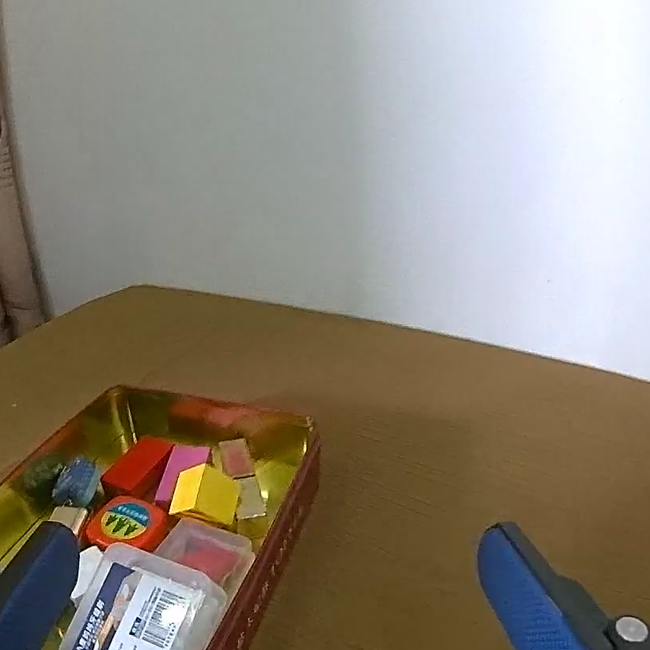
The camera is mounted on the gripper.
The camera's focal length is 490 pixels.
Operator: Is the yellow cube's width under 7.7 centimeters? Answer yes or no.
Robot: Yes
